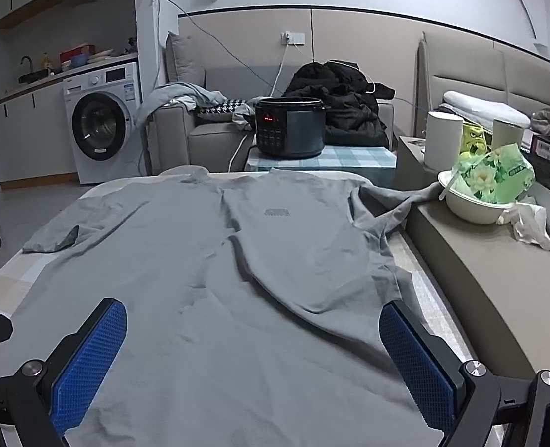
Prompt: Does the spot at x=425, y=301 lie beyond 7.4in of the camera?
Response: yes

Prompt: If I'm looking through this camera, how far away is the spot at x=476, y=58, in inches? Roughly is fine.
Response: 96in, roughly.

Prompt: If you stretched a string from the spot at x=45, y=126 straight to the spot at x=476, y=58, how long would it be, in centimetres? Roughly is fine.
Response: Estimated: 437cm.

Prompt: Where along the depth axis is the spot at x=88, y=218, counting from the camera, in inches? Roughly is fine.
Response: Looks like 21in.

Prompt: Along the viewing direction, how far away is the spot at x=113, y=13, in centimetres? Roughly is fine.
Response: Close to 207cm.

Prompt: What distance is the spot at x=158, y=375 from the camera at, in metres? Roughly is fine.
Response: Around 0.24m.

